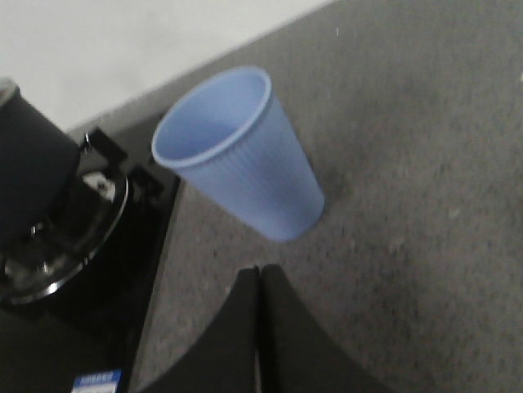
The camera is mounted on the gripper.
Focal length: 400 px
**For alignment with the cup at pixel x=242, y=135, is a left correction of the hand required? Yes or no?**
yes

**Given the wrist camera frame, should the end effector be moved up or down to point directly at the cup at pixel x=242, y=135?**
up

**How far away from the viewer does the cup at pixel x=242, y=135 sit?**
201 millimetres

